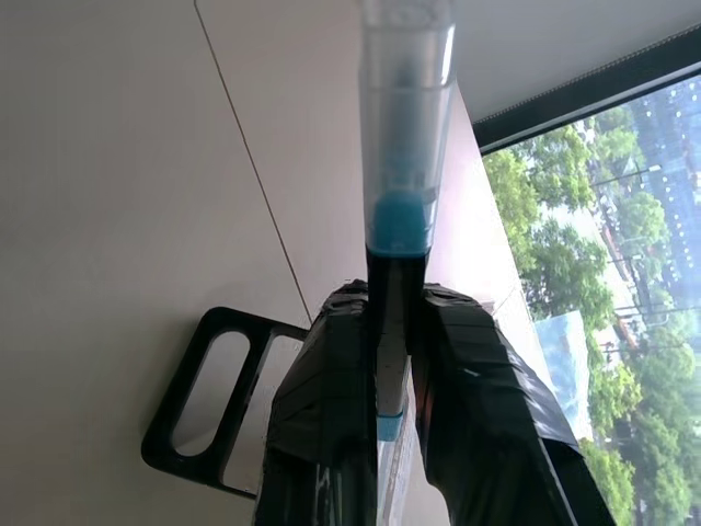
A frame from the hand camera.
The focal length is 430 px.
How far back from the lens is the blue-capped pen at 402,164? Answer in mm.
71

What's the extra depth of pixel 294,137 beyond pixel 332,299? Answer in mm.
223

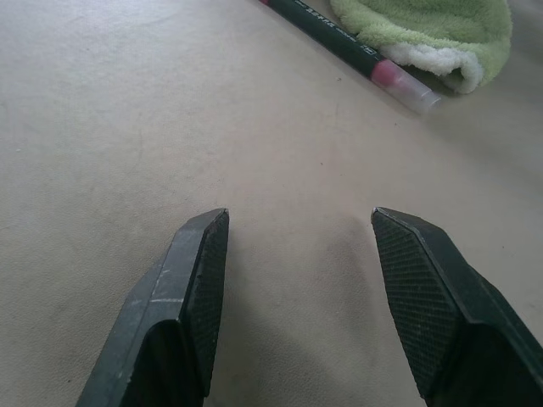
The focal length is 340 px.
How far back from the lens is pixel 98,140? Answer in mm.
118

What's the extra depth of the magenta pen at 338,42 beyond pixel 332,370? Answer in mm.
71

